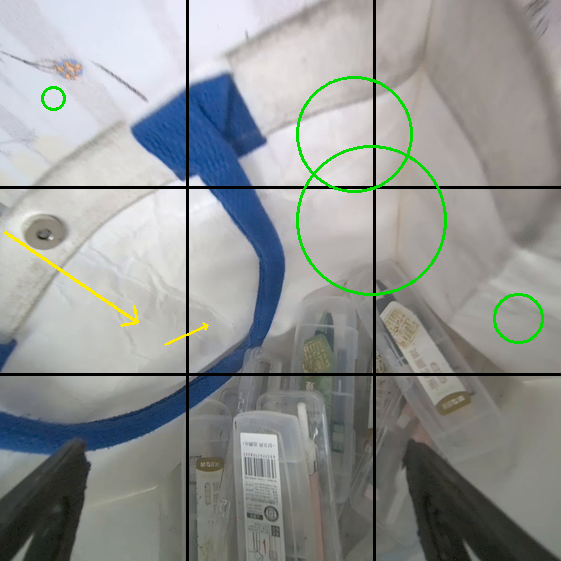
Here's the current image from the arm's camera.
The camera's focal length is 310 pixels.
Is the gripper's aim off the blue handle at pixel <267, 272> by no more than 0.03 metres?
yes

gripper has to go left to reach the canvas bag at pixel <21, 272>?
yes

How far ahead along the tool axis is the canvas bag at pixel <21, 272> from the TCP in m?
0.057 metres ahead.

